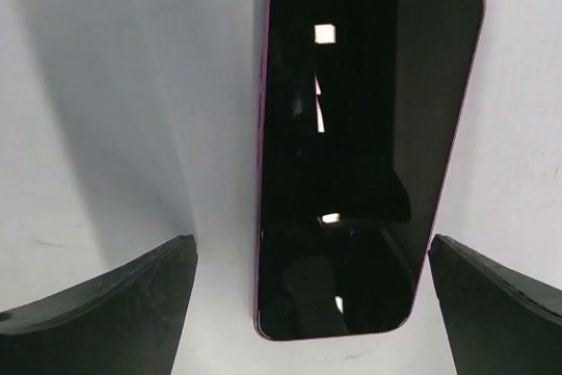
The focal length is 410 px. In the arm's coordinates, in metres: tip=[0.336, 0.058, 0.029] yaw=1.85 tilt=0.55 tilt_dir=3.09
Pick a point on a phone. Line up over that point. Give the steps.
Phone: pixel (371, 41)
Spot straight below the gripper: (306, 231)
Gap right in the image: about 0.022 m
Gap up in the image: about 0.070 m
Image right, in the arm's axes = (cos(yaw), sin(yaw)) = (cos(1.85), sin(1.85)) = (-0.276, 0.961)
Image up, in the arm's axes = (-sin(yaw), cos(yaw)) = (-0.961, -0.276)
Move = gap right * image right + gap up * image up = 0.022 * (-0.276, 0.961) + 0.070 * (-0.961, -0.276) = (-0.073, 0.002) m
Goal = tip + move = (0.336, 0.058) + (-0.073, 0.002) = (0.263, 0.060) m
Length of the move = sqrt((-0.073)^2 + 0.002^2) = 0.073 m
Lined up before moving (within 0.02 m)? 0.073 >= 0.02, so no
